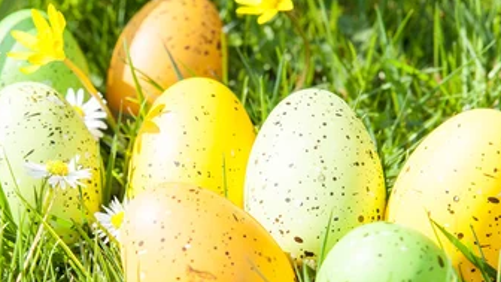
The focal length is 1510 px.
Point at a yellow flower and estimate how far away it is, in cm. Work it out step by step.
Pixel: (42, 41)
Edges: (23, 72), (58, 11)
Apparent span = √((58 − 23)² + (72 − 11)²) = 70 px
Real span ≈ 2.4 cm
Depth = focal length × real span / apparent span = 1510 × 2.4 / 70 = 51.8 cm
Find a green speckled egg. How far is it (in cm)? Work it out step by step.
Pixel: (313, 173)
Edges: (309, 257), (318, 90)
Apparent span = √((318 − 309)² + (257 − 90)²) = 167 px
Real span ≈ 5.3 cm
Depth = focal length × real span / apparent span = 1510 × 5.3 / 167 = 47.9 cm
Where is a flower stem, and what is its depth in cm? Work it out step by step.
Pixel: (306, 51)
Edges: (292, 14), (304, 85)
Apparent span = √((304 − 292)² + (85 − 14)²) = 72 px
Real span ≈ 2.8 cm
Depth = focal length × real span / apparent span = 1510 × 2.8 / 72 = 58.7 cm
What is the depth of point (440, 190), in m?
0.464
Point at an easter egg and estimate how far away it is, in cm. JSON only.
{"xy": [205, 272], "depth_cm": 44.9}
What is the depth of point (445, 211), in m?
0.465
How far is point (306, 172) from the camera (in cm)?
47.1
